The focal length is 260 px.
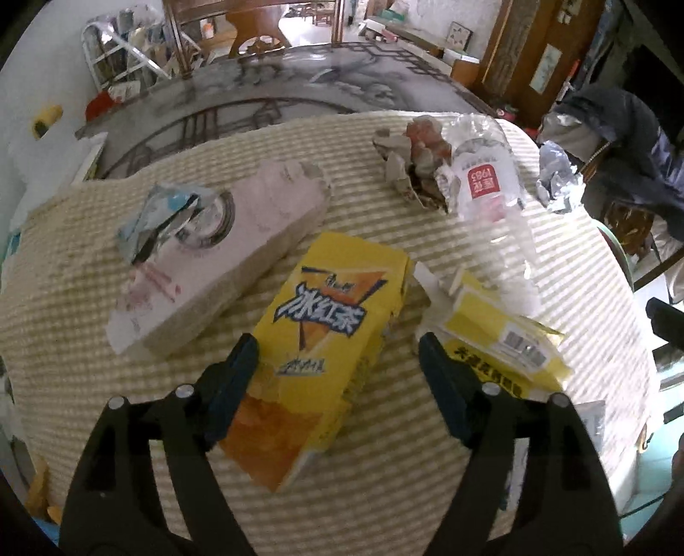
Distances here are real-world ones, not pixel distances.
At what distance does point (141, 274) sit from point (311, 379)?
0.105 metres

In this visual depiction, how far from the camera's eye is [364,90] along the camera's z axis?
1.014 ft

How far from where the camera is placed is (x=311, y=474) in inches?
4.64

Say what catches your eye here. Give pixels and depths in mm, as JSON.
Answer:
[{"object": "torn yellow box", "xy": [500, 338], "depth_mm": 119}, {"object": "yellow iced-tea carton", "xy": [325, 338], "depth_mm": 111}, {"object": "pale pink box", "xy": [240, 240], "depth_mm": 146}, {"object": "striped cloth", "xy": [385, 492], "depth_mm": 114}, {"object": "crumpled blue wrapper", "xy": [163, 223], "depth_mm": 147}]

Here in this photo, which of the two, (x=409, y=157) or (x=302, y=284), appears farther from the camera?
(x=409, y=157)

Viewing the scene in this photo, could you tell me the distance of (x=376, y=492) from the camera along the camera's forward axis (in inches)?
4.47

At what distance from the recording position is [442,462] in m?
0.123

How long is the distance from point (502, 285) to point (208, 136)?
332 millimetres

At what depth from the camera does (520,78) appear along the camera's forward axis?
139.0 centimetres

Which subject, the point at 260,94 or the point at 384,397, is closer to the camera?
the point at 384,397

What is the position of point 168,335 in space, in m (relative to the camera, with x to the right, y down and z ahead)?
(-0.094, 0.037, 0.119)

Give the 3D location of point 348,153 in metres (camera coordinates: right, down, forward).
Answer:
(0.008, -0.109, 0.234)

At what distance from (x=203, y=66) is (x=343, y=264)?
568 millimetres

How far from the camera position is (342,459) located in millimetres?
124

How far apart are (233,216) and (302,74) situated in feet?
1.090

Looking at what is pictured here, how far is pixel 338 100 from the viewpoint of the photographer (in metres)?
0.289

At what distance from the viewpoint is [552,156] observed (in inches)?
7.71

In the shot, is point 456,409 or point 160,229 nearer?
point 456,409
